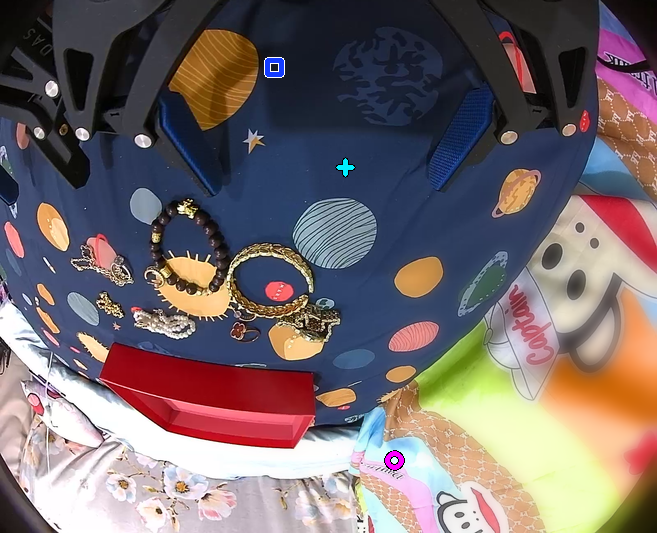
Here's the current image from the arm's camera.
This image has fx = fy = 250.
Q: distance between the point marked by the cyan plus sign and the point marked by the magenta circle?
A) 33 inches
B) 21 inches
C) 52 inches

B

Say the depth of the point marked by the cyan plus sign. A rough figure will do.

5 inches

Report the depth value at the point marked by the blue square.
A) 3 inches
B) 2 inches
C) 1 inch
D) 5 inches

A

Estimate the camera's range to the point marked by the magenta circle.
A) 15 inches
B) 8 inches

A

